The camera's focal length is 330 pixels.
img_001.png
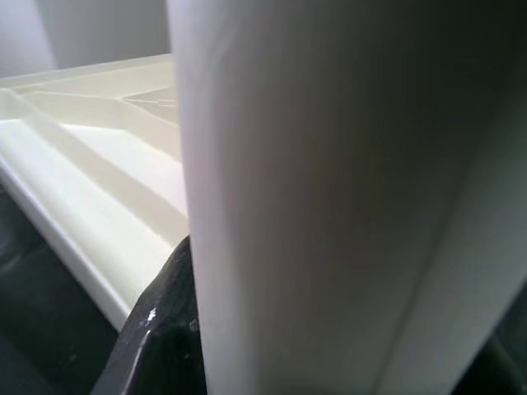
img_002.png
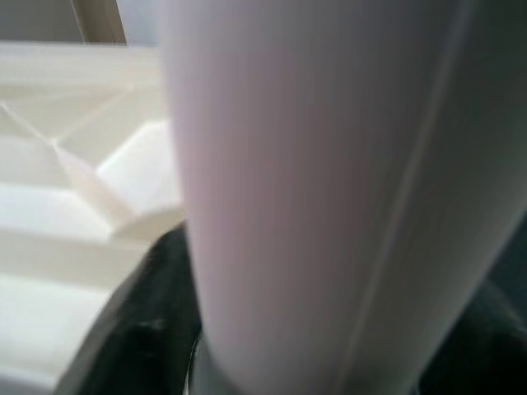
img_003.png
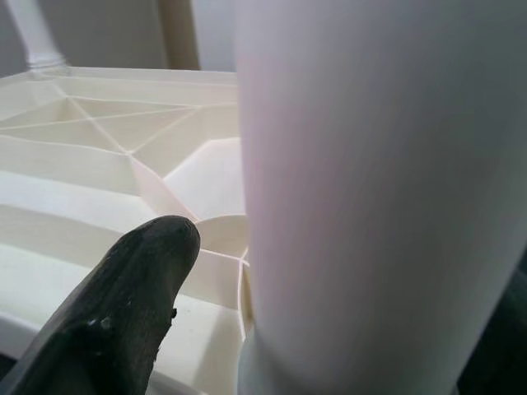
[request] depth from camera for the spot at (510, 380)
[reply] 6.4 centimeters.
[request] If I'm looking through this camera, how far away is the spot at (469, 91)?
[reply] 4.7 centimeters.
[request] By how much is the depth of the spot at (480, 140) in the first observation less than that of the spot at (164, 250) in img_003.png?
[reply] 3.4 centimeters.
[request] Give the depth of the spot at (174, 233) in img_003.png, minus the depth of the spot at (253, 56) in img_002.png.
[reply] 3.4 centimeters.
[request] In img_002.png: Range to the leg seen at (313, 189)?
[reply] 4.8 centimeters.
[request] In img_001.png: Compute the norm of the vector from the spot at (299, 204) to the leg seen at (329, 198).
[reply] 0.5 centimeters.
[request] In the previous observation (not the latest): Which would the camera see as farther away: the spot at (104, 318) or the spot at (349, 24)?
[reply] The spot at (104, 318).
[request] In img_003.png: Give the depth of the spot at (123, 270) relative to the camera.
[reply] 6.6 centimeters.
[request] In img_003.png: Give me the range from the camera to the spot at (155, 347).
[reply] 6.2 centimeters.
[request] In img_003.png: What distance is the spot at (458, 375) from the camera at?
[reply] 6.3 centimeters.
